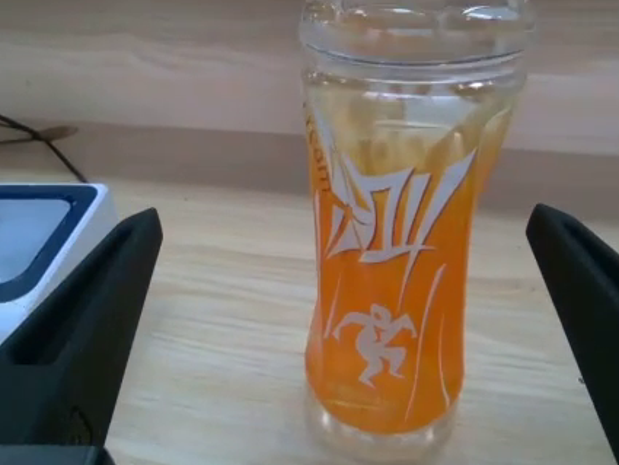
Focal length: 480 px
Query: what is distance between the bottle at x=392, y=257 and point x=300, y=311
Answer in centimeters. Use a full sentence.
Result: The Euclidean distance from the bottle at x=392, y=257 to point x=300, y=311 measures 15.6 cm.
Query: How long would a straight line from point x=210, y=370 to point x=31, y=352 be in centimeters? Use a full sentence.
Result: Measured point to point, point x=210, y=370 and point x=31, y=352 are 18.6 cm apart.
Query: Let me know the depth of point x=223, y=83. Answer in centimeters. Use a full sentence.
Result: Point x=223, y=83 lies at roughly 51.2 cm from the camera.
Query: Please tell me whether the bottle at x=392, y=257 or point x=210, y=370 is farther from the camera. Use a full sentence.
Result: Depth comparison of the bottle at x=392, y=257 and point x=210, y=370: the farther is point x=210, y=370.
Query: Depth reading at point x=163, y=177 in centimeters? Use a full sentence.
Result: Relative to the camera, point x=163, y=177 sits at a depth of 44.8 cm.
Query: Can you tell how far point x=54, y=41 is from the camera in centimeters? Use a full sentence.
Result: The depth of point x=54, y=41 is 53.5 cm.
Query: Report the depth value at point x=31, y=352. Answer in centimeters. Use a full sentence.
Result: Point x=31, y=352 appears at a camera distance of 8.0 cm.
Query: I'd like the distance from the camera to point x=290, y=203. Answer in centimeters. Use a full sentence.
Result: Along the camera's viewing axis, point x=290, y=203 is 39.8 cm out.
